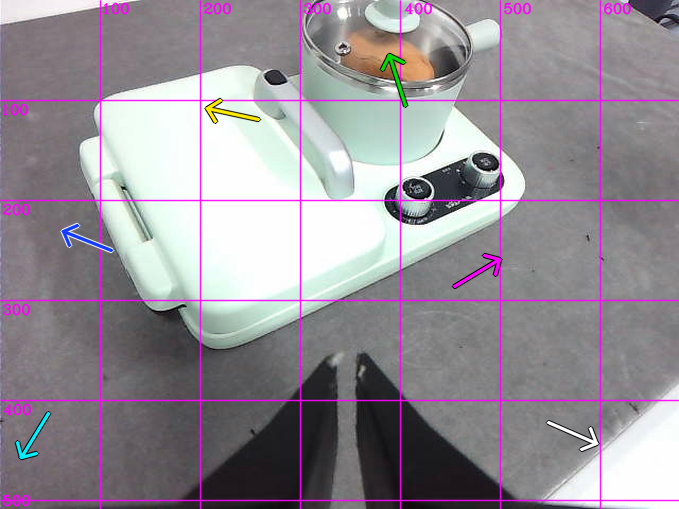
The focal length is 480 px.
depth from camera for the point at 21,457 13.3 in
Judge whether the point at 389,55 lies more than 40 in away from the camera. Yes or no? No
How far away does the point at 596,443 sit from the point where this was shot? 15.4 in
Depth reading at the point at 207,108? 17.3 in
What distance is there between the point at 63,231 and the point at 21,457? 7.9 in
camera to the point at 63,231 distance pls 17.6 in
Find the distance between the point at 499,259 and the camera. 19.3 in
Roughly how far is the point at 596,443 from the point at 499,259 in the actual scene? 7.3 in
